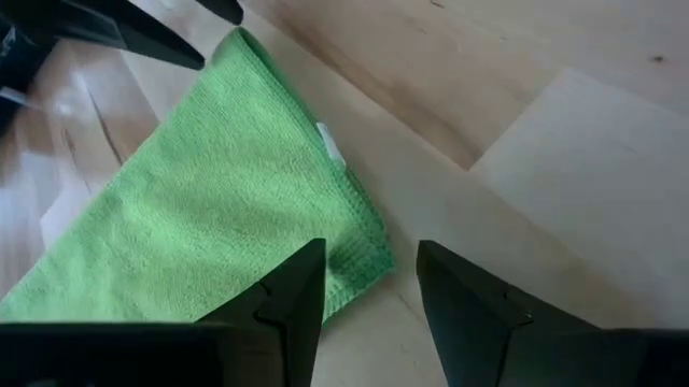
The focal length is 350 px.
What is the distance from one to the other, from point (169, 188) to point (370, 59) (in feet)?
0.406

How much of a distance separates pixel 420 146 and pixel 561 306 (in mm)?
64

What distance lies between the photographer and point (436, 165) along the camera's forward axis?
0.117 meters

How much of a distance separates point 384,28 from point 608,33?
0.257 feet

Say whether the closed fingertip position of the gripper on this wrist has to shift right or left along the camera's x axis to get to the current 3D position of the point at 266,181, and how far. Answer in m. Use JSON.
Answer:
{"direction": "left", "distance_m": 0.045}

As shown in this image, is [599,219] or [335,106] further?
[335,106]

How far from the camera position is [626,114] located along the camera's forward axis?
0.094m

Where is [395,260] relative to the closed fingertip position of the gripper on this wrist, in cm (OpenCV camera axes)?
(0.6, 0.2, 0.6)

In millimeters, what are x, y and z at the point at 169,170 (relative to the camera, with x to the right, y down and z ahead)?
(-97, -14, 189)

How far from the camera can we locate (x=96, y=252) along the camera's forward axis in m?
0.206

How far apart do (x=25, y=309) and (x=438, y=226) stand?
10.88 inches

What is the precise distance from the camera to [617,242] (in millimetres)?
87

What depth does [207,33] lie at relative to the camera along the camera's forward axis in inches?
8.50

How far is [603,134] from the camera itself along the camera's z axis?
0.095 metres

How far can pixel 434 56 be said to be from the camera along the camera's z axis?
12.9 centimetres

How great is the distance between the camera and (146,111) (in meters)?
0.229

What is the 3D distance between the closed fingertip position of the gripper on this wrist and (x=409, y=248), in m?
0.012

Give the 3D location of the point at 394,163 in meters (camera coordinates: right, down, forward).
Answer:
(0.017, -0.012, 0.126)

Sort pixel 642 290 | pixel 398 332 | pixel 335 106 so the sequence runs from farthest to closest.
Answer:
pixel 335 106, pixel 398 332, pixel 642 290

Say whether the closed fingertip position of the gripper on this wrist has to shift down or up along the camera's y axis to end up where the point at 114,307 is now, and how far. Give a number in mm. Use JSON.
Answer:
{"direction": "down", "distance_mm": 41}

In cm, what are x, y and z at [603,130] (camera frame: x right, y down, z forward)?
(7.1, -1.8, 9.6)

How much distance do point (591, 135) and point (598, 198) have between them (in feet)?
0.059

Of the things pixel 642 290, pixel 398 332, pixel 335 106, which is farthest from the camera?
pixel 335 106

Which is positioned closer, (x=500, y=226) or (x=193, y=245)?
(x=500, y=226)

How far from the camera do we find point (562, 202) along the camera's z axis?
96mm

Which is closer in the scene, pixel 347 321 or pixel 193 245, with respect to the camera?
pixel 347 321
